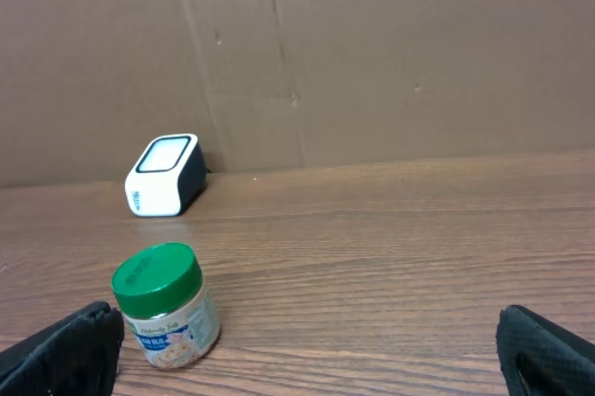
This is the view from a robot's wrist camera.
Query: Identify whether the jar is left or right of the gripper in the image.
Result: Left
